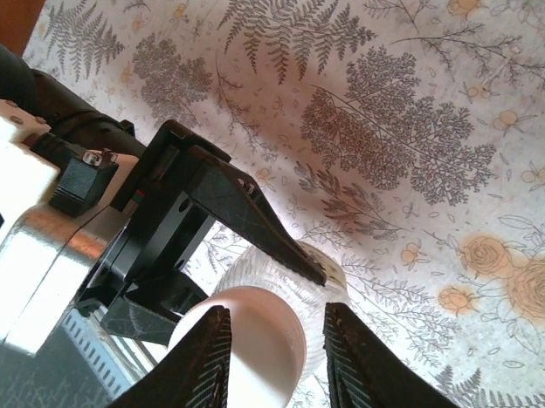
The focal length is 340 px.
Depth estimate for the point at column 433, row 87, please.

About 259 millimeters.

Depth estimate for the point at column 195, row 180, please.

About 150 millimeters.

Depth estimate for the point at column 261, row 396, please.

About 92 millimeters.

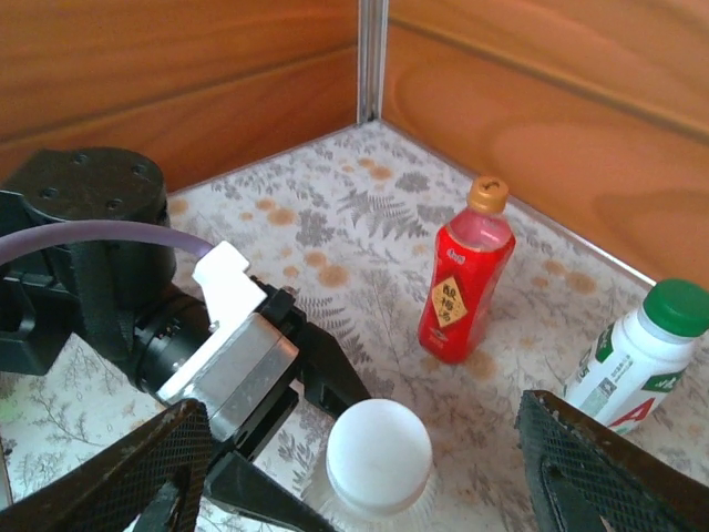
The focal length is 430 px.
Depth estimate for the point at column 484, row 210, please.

About 347 millimeters.

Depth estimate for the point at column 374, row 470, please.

About 149 millimeters.

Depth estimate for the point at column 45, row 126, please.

About 582 millimeters.

